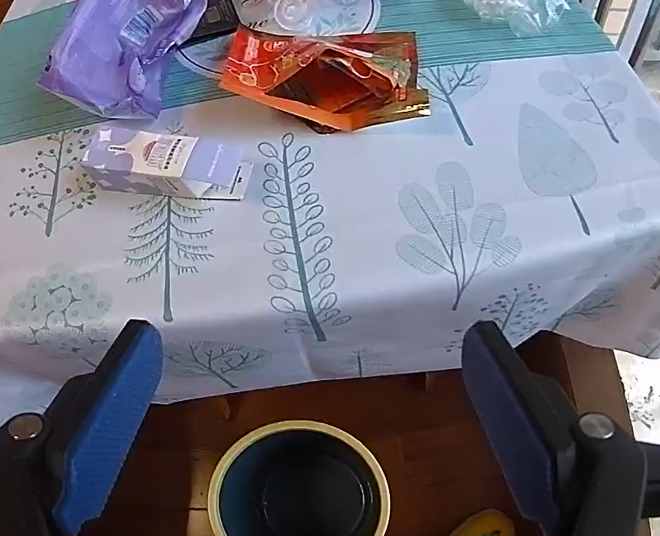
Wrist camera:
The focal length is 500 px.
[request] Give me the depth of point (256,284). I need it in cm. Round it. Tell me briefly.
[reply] Point (256,284) sits about 29 centimeters away.
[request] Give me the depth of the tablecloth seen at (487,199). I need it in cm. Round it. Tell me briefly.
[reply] Roughly 31 centimeters.
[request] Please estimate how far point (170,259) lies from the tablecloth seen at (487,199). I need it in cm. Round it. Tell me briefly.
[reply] They're about 21 centimeters apart.
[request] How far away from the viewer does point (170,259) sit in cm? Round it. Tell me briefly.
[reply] 31 centimeters, roughly.
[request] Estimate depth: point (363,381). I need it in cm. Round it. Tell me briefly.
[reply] 93 centimeters, roughly.
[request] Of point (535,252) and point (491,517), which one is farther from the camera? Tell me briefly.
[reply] That's point (491,517).
